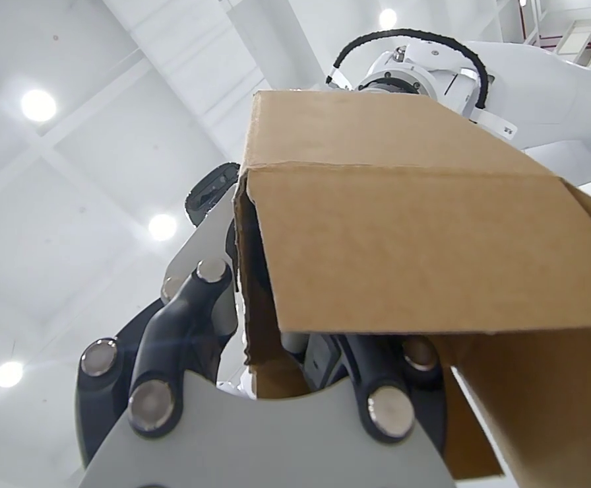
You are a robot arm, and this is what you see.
> Which is closer to where the photo was taken from, the spot at pixel column 206, row 49 or the spot at pixel column 93, row 312?
the spot at pixel column 206, row 49
> Which is closer to where the photo was taken from, the spot at pixel column 167, row 68 or the spot at pixel column 158, row 240?
the spot at pixel column 167, row 68
> Which is closer to where the photo was taken from, the spot at pixel column 72, row 454 or the spot at pixel column 49, row 221?
the spot at pixel column 49, row 221
> Estimate the distance from the camera to the spot at pixel column 70, row 257. Measure in m.
3.9 m
